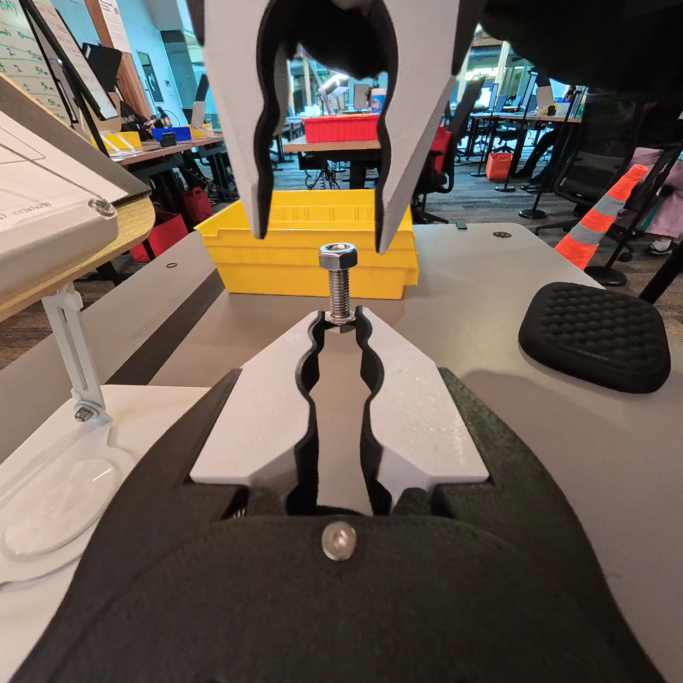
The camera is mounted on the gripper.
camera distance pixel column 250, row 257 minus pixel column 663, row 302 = -124 cm.
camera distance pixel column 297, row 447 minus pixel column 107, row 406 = -20 cm.
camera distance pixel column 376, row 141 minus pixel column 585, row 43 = 127 cm.
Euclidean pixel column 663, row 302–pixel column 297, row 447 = 242 cm.
